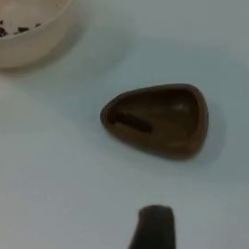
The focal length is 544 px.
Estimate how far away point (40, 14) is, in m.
0.59
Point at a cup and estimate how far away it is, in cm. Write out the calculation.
Pixel: (158, 120)
Endpoints: (101, 122), (208, 122)
Span in the image = 208 − 101 = 107 px
Actual span ≈ 9.4 cm
Depth = focal length × actual span / span in the image = 544 × 9.4 / 107 = 47.8 cm
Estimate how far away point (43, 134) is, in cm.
49.5
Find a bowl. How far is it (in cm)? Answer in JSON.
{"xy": [2, 4], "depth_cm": 59.4}
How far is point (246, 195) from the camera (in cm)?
44.7
